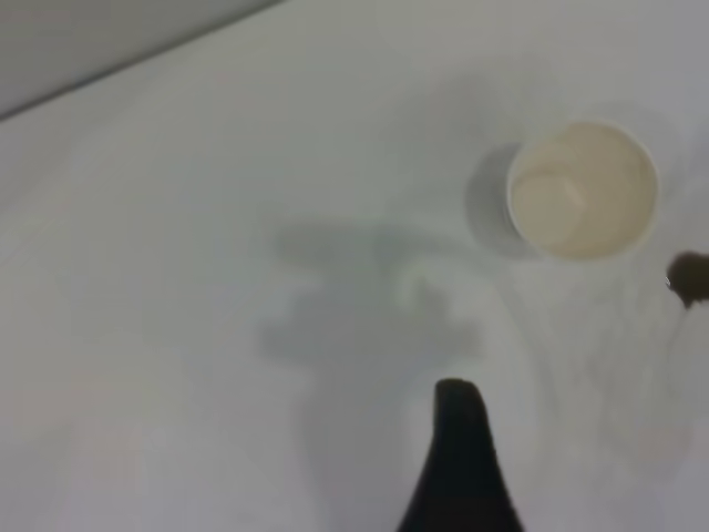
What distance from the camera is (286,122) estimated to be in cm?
54.4

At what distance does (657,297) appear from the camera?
52.2 centimetres

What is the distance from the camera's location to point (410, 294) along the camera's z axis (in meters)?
0.536

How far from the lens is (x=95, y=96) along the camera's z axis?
556 millimetres

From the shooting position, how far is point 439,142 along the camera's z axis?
53.5 centimetres

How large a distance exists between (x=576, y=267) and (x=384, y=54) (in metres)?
0.224

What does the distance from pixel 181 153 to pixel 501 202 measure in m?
0.259

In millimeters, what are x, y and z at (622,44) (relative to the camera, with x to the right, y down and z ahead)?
(199, -176, 524)

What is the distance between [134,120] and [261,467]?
0.298 metres

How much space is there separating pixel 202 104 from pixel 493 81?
0.762ft

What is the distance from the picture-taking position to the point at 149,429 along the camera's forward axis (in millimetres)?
550

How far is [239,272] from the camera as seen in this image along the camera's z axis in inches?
21.48

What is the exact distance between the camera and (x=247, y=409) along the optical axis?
544mm

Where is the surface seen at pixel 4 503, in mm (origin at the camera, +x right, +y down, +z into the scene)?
(-291, 187, 558)

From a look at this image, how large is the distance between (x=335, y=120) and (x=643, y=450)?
350mm

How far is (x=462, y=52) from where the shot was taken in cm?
53.3

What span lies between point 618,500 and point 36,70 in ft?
1.810

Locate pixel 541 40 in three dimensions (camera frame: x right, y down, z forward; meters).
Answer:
(0.138, -0.181, 0.529)
